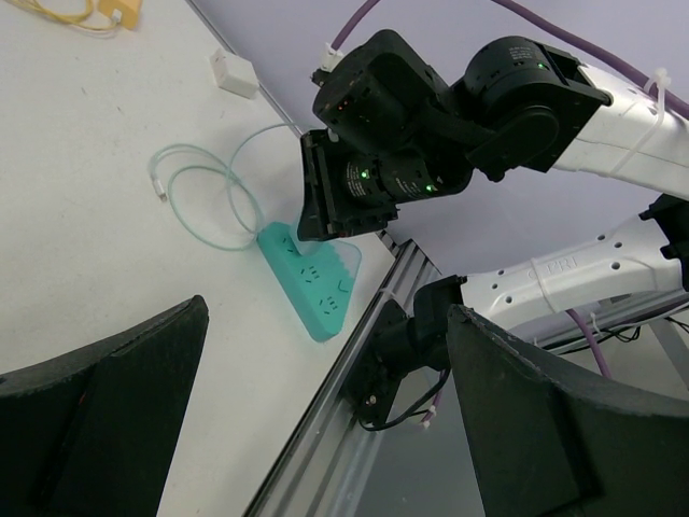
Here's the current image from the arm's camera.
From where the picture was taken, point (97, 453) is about eight centimetres away.
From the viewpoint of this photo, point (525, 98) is twenty-five centimetres away.
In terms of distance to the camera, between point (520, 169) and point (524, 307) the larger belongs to point (520, 169).
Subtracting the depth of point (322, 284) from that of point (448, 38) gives twelve centimetres.
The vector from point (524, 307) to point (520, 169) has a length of thirty-two centimetres.
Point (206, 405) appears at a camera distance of thirty-six centimetres.
